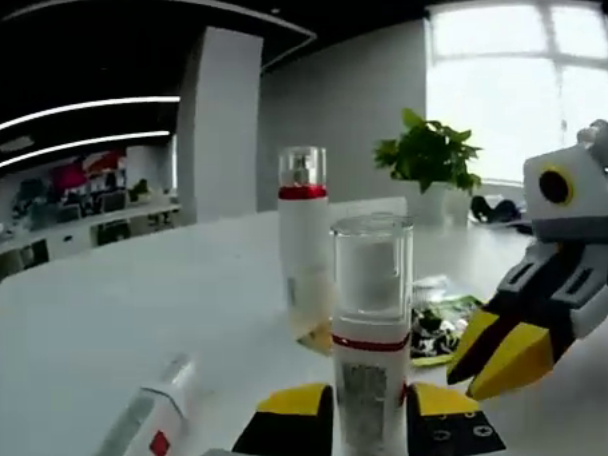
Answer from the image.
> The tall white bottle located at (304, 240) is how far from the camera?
26.1 cm
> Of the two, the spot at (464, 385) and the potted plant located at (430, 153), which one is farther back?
The potted plant located at (430, 153)
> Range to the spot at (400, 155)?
87.9 cm
